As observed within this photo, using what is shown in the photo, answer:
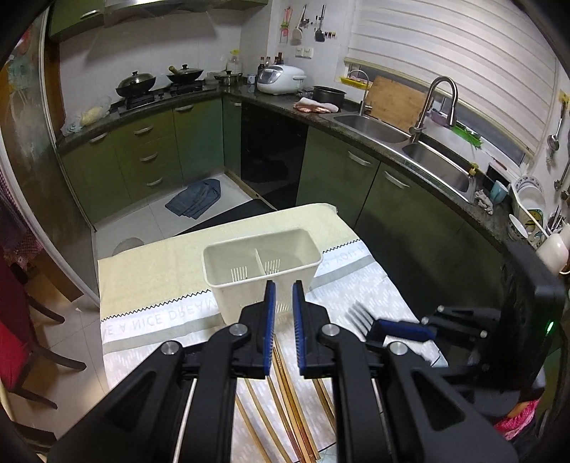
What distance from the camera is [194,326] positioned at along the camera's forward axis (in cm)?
33.7

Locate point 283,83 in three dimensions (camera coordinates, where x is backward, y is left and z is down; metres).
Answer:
(-1.176, -0.007, -0.977)

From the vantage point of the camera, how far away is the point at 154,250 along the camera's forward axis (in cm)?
43.7

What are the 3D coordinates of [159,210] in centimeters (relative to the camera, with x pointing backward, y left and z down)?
(-155.1, 98.5, -19.4)

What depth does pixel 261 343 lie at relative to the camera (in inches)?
3.00

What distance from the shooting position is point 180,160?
153.7cm

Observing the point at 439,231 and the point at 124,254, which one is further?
the point at 439,231

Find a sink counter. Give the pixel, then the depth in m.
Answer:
[410,142], 0.915 m

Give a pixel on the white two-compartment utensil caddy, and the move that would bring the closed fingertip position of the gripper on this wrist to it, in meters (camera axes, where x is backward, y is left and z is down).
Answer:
(232,289), offset (-0.107, 0.057, 0.027)

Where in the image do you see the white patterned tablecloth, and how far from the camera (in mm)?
[150,342], 300 mm

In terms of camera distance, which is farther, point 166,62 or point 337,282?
point 166,62

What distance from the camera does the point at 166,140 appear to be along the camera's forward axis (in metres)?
1.337

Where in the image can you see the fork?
(358, 315)

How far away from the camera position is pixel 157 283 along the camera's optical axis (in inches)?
15.09

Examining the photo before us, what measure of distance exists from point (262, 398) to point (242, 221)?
38.6 cm

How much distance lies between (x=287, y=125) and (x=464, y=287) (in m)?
1.156

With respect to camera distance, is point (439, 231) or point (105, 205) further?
point (105, 205)

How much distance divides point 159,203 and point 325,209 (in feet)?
5.054

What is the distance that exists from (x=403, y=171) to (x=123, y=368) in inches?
38.67

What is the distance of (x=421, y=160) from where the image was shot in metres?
0.781

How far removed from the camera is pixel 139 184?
4.611ft
